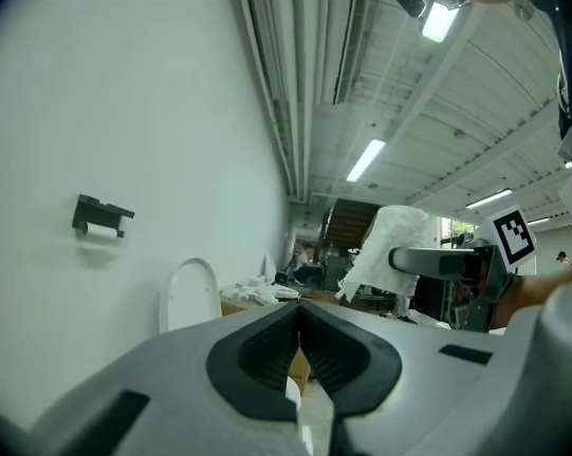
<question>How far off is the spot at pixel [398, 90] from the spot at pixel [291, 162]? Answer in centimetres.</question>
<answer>191.8 cm</answer>
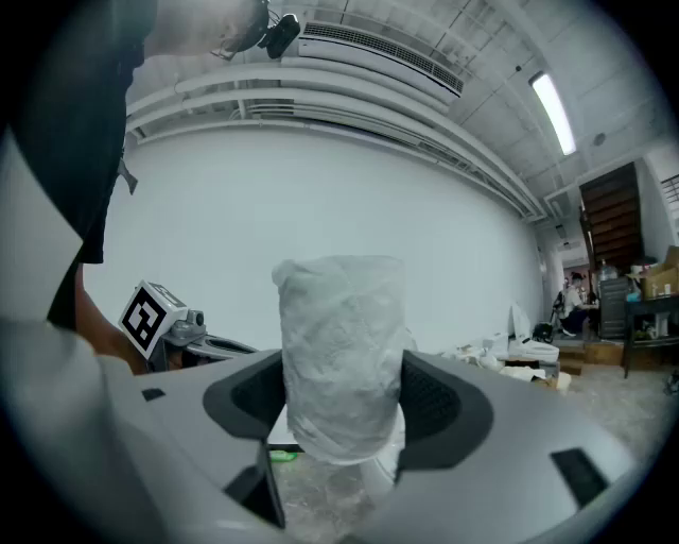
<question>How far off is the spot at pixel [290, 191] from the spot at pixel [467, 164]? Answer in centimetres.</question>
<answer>203.6 cm</answer>
